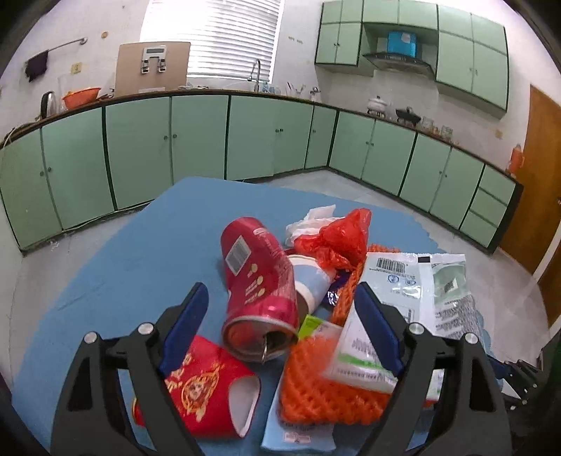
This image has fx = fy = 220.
**Question:** Is the point at (218, 196) more in the foreground than the point at (444, 366)?
**Answer:** nope

**Question:** Depth-wise, which is further back, the point at (320, 210) or the point at (356, 335)? Tell me briefly.
**Answer:** the point at (320, 210)

**Question:** How far is the point at (232, 102) from me, looking through this camera? Tell me briefly.
**Answer:** The depth is 1329 millimetres.

**Question:** The point at (112, 243) is it farther from camera than the point at (183, 142)?
**Answer:** nope

**Question:** In the actual world, the point at (183, 142) is how far from the point at (112, 243)? Tell me briefly.
**Answer:** 1237 millimetres

